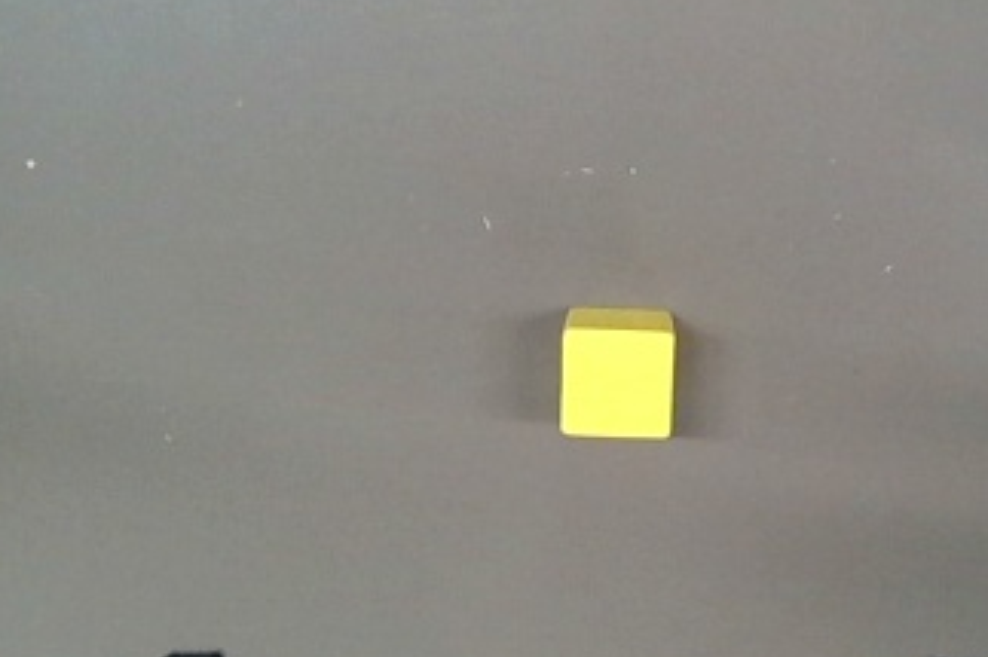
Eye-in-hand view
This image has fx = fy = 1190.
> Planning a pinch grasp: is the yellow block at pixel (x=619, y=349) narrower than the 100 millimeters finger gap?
yes
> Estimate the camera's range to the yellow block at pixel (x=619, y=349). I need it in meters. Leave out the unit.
0.526
